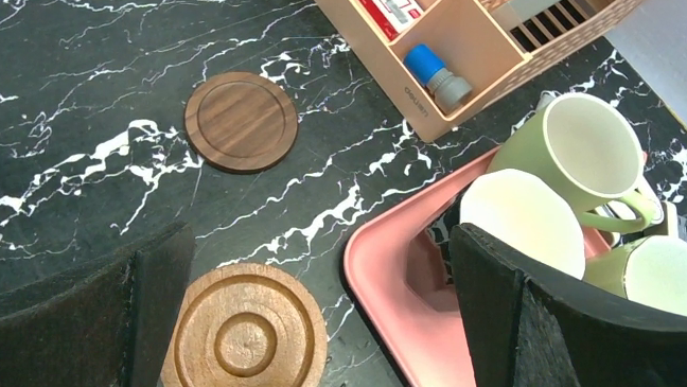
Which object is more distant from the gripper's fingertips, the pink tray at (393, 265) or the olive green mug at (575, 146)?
olive green mug

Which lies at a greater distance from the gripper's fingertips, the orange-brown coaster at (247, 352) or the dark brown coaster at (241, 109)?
dark brown coaster

